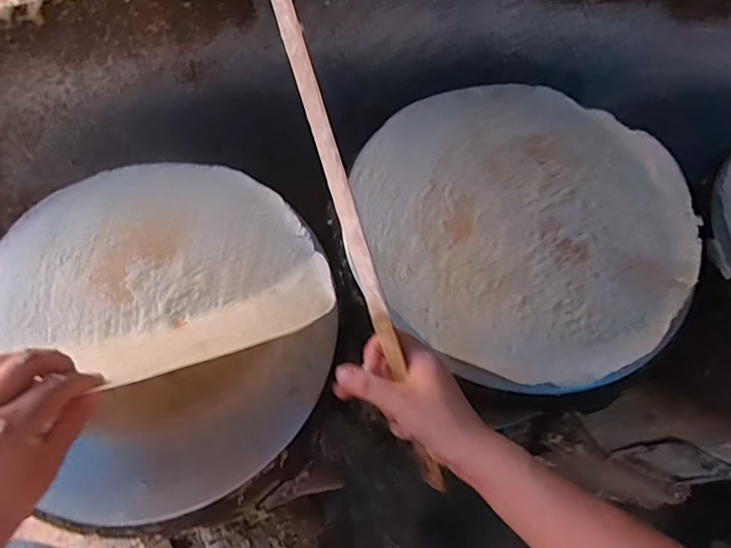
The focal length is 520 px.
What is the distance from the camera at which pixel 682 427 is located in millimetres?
787

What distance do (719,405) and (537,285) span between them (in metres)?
0.342

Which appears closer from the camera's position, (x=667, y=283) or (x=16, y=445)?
(x=16, y=445)

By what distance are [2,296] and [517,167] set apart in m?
0.573

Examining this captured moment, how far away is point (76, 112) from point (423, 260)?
1.645ft

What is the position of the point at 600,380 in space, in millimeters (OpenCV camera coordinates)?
(225, 102, 513)

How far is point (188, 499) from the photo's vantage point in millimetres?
449

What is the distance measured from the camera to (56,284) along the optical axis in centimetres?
51.6

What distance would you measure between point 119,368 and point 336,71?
1.736 feet

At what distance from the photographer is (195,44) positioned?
0.644m

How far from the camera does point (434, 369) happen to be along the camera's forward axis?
420 millimetres

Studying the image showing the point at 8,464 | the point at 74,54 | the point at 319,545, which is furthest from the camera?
the point at 319,545

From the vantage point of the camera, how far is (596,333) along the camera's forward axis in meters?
0.535

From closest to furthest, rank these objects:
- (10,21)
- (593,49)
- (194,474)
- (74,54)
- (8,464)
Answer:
(8,464), (194,474), (10,21), (74,54), (593,49)

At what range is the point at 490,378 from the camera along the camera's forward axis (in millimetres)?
510

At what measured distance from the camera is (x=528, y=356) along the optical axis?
1.700 feet

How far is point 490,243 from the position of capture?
0.563 meters

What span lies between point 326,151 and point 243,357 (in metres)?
0.221

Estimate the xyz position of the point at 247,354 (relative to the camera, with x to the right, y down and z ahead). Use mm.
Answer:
(-116, 78, 502)

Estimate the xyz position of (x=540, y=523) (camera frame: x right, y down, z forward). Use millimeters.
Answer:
(122, 175, 373)

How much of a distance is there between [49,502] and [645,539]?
464 mm

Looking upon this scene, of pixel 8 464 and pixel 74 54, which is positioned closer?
pixel 8 464

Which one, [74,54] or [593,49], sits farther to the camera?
[593,49]
